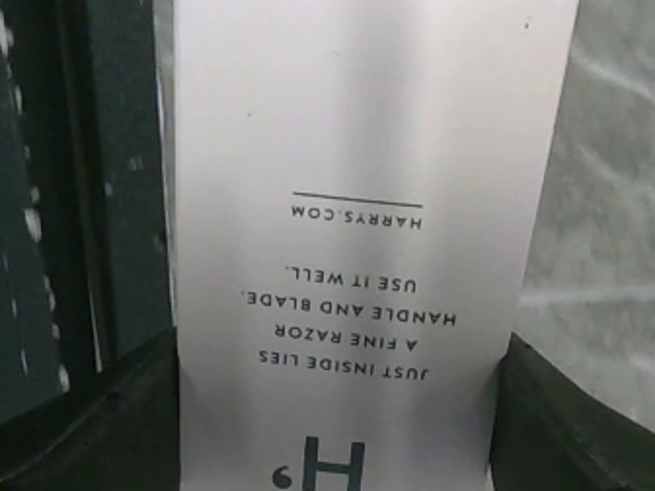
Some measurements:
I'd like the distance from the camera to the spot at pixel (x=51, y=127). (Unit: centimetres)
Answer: 15.5
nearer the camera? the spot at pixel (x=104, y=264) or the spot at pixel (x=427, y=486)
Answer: spot at pixel (x=427, y=486)
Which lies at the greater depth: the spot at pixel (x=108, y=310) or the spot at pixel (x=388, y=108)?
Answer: spot at pixel (x=108, y=310)
